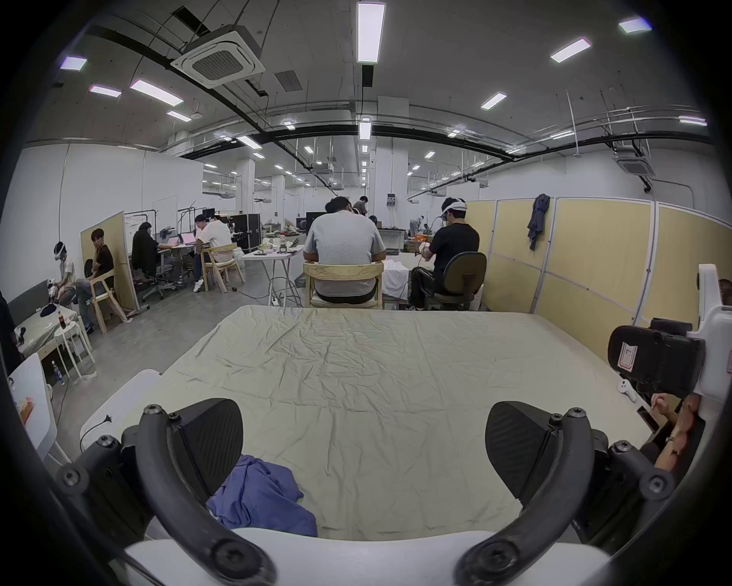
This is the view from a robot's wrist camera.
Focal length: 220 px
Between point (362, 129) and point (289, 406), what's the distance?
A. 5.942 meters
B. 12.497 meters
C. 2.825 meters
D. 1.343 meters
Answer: A.
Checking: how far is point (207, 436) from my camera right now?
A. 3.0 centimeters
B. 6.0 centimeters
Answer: B.
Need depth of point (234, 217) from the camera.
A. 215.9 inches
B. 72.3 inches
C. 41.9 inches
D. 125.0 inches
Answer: A.
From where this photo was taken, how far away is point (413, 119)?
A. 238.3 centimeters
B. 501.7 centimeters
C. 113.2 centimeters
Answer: B.
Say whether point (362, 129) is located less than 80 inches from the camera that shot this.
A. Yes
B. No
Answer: B.
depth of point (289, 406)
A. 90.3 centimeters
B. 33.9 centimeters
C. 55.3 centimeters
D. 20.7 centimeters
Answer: C.
